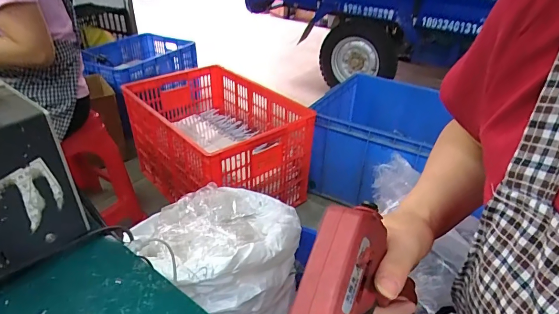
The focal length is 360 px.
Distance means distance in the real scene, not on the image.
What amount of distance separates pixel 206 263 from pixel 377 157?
0.87 meters

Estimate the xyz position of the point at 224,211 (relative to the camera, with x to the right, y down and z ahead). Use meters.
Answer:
(-0.123, 0.123, 0.822)

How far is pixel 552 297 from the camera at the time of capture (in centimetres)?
19.2

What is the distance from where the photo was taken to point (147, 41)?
1959 millimetres

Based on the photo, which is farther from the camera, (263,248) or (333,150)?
(333,150)

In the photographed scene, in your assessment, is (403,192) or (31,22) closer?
(31,22)

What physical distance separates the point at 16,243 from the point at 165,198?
50.36 inches

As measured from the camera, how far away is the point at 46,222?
0.32 m

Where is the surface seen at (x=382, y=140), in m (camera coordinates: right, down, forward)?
(0.367, -0.059, 1.294)

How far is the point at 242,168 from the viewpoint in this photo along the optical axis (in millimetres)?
1209

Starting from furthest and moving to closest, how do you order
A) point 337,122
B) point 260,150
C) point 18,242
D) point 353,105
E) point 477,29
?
1. point 477,29
2. point 353,105
3. point 337,122
4. point 260,150
5. point 18,242

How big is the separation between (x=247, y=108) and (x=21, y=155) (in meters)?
1.46

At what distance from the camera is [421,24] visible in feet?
6.86

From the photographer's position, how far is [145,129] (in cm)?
136.4

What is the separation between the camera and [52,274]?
0.32 meters

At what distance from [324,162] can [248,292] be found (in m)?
0.87

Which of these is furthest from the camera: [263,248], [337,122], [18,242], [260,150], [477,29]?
[477,29]

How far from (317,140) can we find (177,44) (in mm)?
1068

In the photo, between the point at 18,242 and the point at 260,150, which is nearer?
the point at 18,242

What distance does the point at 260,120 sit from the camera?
5.341ft

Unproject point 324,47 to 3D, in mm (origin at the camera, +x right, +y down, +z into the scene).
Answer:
(311, -756, 2512)

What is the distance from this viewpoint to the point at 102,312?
29.4 cm

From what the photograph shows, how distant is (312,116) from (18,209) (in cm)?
112.5
